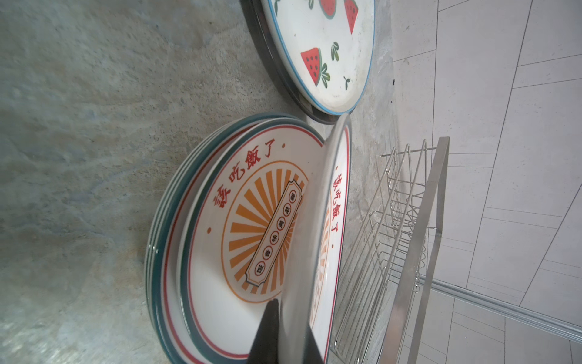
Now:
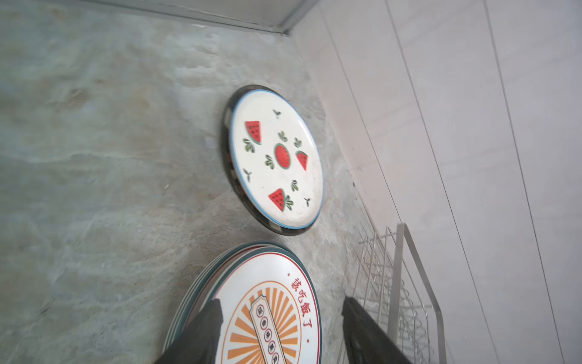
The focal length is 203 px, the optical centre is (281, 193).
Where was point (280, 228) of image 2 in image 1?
[311, 108]
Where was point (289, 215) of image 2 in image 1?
[323, 94]
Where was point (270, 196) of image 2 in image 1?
[303, 54]
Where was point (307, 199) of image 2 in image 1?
[347, 79]
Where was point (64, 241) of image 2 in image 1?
out of view
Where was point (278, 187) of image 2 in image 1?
[314, 45]
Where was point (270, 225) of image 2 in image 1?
[299, 99]
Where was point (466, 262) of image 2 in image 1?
[486, 192]
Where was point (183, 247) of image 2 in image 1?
[172, 101]
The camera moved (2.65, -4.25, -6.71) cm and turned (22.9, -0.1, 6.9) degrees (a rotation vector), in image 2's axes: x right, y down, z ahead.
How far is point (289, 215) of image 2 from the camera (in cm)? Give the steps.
Match in image 1: (323, 94)
Lens distortion: small, but non-square pixels can throw off triangulation
Depth by eye ≈ 30.4 cm
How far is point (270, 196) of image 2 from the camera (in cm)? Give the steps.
Match in image 1: (303, 54)
Lens distortion: small, but non-square pixels can throw off triangulation
Depth by eye ≈ 28.7 cm
